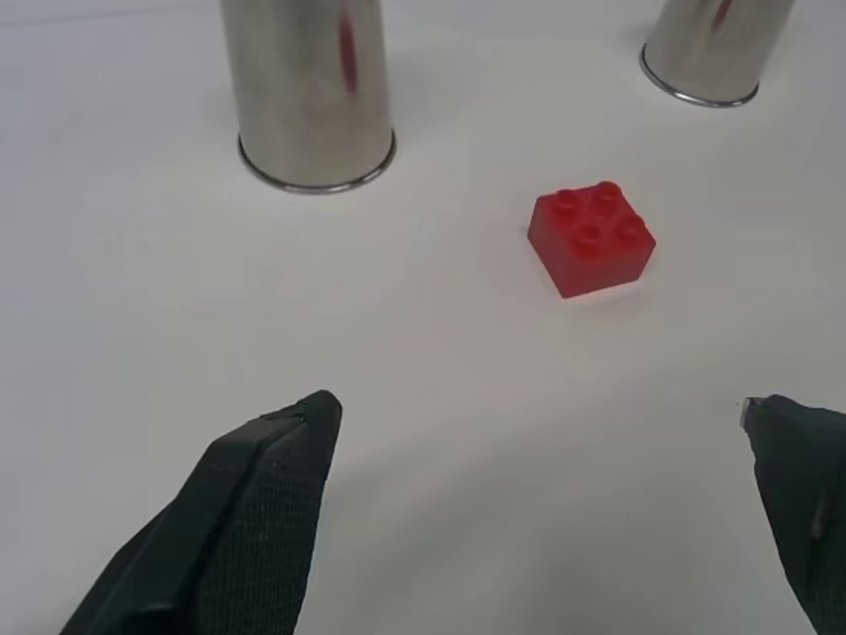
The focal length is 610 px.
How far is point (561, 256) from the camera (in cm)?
20.5
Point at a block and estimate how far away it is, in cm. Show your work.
Location: (593, 236)
Edge pixels: (536, 252), (644, 223)
Span in pixels = sqrt((644 - 536)^2 + (252 - 223)^2) = 112 px
Real span: about 3.8 cm
Depth = focal length * real span / span in pixels = 610 * 3.8 / 112 = 20.7 cm
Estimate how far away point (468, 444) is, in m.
0.171
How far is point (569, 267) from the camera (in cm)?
20.1
